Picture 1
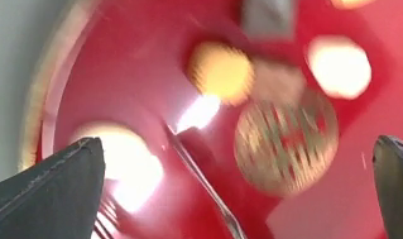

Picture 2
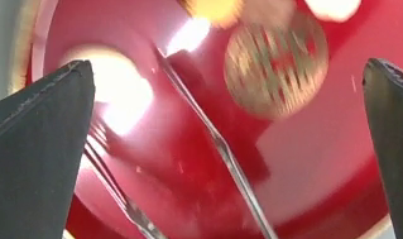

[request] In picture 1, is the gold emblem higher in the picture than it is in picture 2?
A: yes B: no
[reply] B: no
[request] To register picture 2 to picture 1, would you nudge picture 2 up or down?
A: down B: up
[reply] A: down
